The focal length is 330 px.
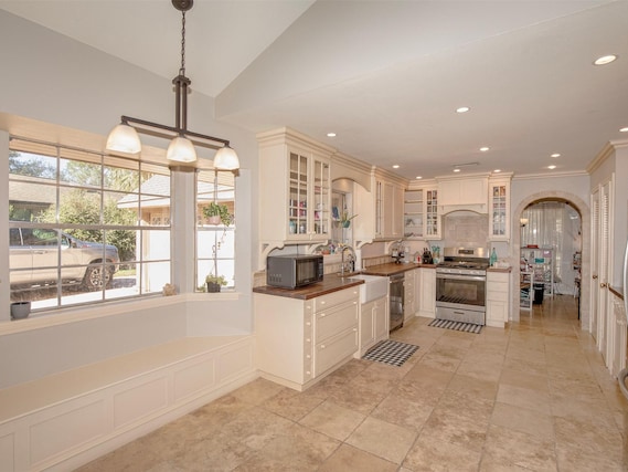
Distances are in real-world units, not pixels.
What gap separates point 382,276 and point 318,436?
260cm

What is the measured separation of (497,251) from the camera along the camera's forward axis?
20.4 feet

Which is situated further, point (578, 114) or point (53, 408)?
point (578, 114)

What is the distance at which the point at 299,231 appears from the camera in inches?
144

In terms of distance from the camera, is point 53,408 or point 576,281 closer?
point 53,408

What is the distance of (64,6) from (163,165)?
4.93ft

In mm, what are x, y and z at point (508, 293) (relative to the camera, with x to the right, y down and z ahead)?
(3233, 956, 5521)

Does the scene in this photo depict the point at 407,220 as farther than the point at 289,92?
Yes

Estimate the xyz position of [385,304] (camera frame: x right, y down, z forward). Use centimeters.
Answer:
(104, 100, 480)

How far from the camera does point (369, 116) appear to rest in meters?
2.98

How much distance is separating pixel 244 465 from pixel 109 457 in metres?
0.96

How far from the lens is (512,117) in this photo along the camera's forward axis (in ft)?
9.83

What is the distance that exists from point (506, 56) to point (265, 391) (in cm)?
331

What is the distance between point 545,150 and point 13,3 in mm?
5259

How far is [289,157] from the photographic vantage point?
351 cm

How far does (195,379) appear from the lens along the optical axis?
291 cm

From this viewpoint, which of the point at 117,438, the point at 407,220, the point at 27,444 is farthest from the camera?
the point at 407,220

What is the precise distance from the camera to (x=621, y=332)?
3.19m

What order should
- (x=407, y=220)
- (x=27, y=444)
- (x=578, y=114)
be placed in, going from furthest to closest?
(x=407, y=220) → (x=578, y=114) → (x=27, y=444)

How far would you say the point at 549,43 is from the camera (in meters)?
1.83

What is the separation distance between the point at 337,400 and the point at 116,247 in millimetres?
2523

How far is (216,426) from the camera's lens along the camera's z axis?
8.71ft

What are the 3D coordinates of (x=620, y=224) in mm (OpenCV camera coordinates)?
(3447, -125, 3745)
